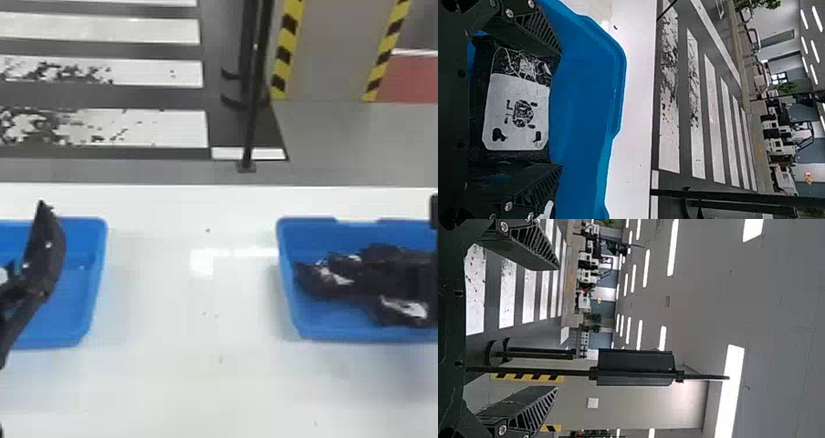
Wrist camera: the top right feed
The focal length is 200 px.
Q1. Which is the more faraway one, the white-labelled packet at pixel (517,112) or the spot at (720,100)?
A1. The spot at (720,100)

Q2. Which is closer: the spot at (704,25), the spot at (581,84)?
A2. The spot at (581,84)

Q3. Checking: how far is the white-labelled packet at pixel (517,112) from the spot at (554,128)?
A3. ~0.05 m

